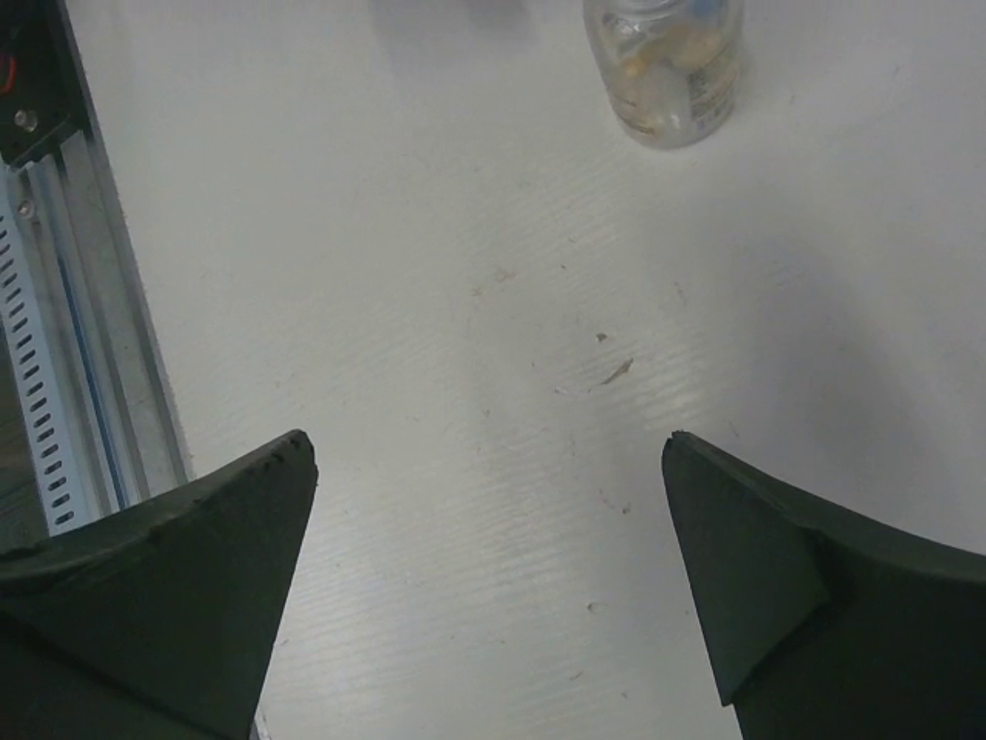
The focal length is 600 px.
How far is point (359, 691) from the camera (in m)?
0.28
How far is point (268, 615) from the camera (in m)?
0.12
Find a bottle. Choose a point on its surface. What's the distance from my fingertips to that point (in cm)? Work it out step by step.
Where the fingertips would meet: pixel (489, 445), depth ~ 14.9 cm
Bottle: pixel (666, 53), depth ~ 18.5 cm
Forward = object depth - fingertip depth = 18.5 - 14.9 = 3.6 cm
Right of the fingertips ~ 5.5 cm
Down from the fingertips ~ -11.7 cm
Total distance = sqrt(forward**2 + right**2 + down**2) = sqrt(3.6**2 + 5.5**2 + (-11.7)**2) = 13.4 cm
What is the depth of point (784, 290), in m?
0.23
